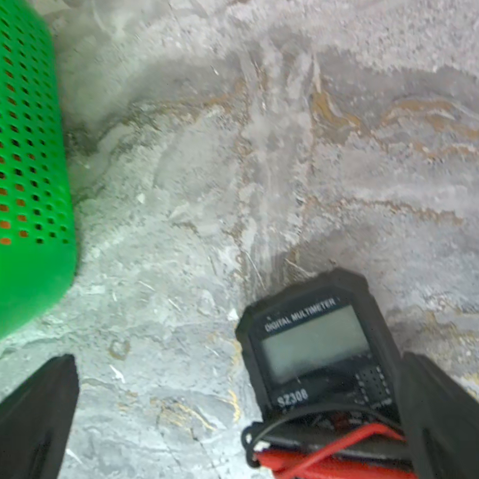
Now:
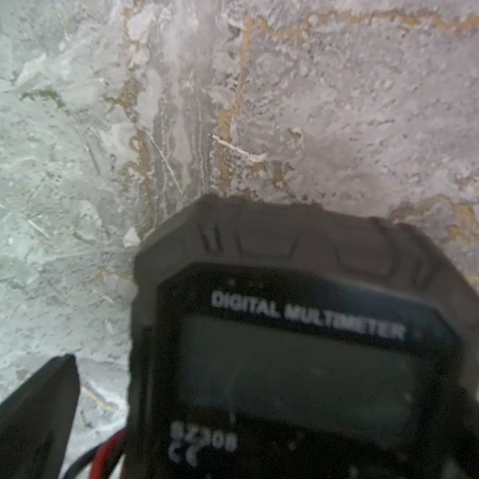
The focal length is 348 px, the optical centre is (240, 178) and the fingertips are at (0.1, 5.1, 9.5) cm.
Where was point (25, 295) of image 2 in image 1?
[161, 347]
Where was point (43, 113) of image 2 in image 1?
[184, 235]
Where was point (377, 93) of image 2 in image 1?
[378, 244]
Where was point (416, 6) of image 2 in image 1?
[398, 200]
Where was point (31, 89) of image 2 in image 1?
[178, 221]
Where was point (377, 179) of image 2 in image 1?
[380, 293]
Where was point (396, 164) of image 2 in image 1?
[390, 284]
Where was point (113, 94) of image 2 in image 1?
[228, 229]
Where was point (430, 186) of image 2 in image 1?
[409, 299]
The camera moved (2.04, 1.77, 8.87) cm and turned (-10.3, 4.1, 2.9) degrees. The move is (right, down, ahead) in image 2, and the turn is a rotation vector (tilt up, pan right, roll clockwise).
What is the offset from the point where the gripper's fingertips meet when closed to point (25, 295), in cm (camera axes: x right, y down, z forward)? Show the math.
In image 1: (161, 347)
Lens distortion: small
Corrected for the turn = (161, 347) rotated by (10.3, -4.1, -2.9) degrees = (147, 281)
Parallax in x = 147 − 25 = 122 px
Pixels from centre = 147 − 240 = -93 px
Depth = (focal length × move right − pixels from centre × move ahead) ÷ parallax = (348 × 2.04 − (-93) × 8.87) ÷ 122 = (709.92 − (-824.91)) ÷ 122 = 1534.83 ÷ 122 = 12.6 cm
Right of the camera ≈ -7.8 cm
Down from the camera ≈ 4.0 cm
Offset = (right, down, depth) − fingertips = (-7.8, 4.0, 12.6) − (0.1, 5.1, 9.5) = (-7.9, -1.1, 3.1) cm
Between the fingers? no
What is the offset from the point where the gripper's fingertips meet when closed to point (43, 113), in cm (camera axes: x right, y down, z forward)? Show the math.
In image 1: (184, 235)
Lens distortion: small
Corrected for the turn = (184, 235) rotated by (10.3, -4.1, -2.9) degrees = (160, 176)
Parallax in x = 160 − 43 = 117 px
Pixels from centre = 160 − 240 = -80 px
Depth = (focal length × move right − pixels from centre × move ahead) ÷ parallax = (348 × 2.04 − (-80) × 8.87) ÷ 117 = (709.92 − (-709.6)) ÷ 117 = 1419.52 ÷ 117 = 12.1 cm
Right of the camera ≈ -6.8 cm
Down from the camera ≈ -2.1 cm
Offset = (right, down, depth) − fingertips = (-6.8, -2.1, 12.1) − (0.1, 5.1, 9.5) = (-6.9, -7.2, 2.6) cm
Between the fingers? no
